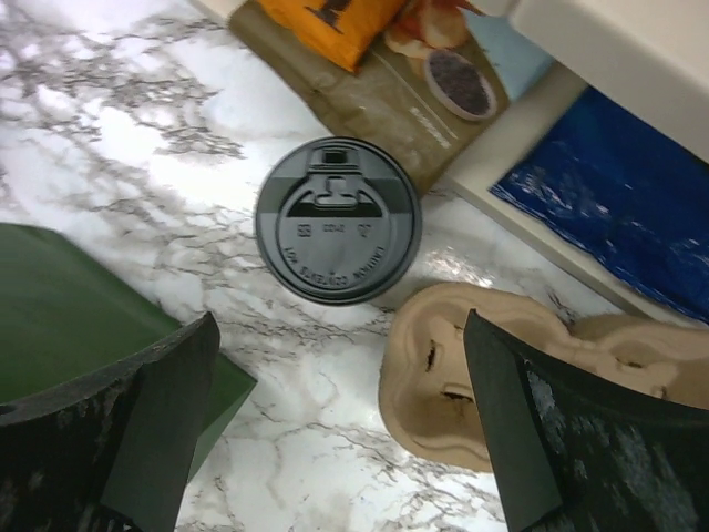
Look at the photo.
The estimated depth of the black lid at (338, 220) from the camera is 22 centimeters.
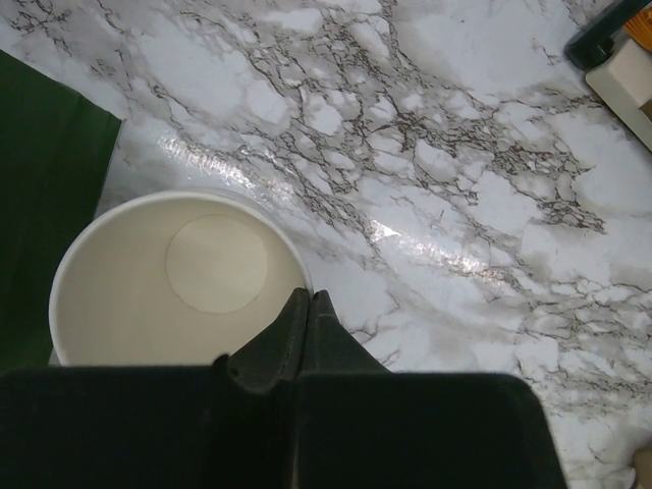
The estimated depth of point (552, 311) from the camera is 34 centimeters.
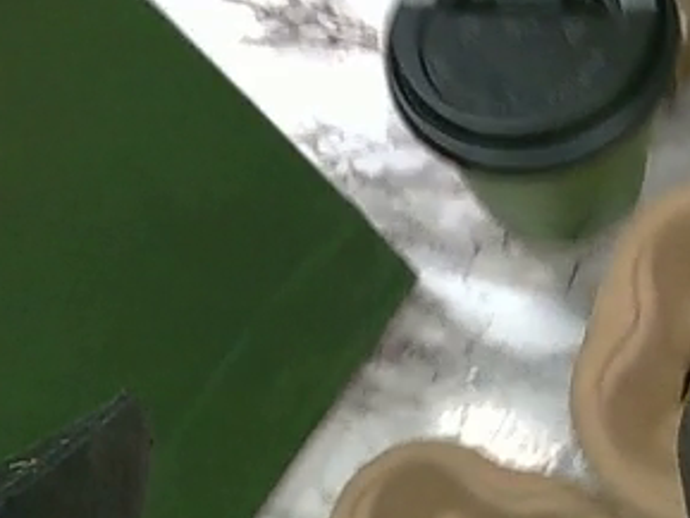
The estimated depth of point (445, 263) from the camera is 38 centimeters.
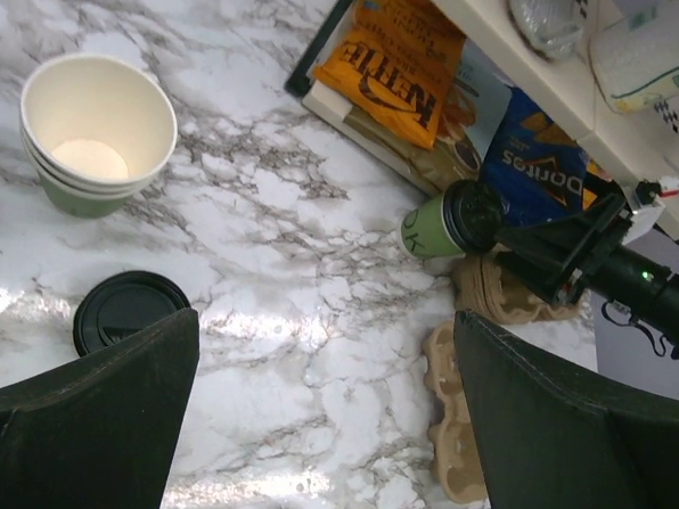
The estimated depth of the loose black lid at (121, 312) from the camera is 37 centimeters.
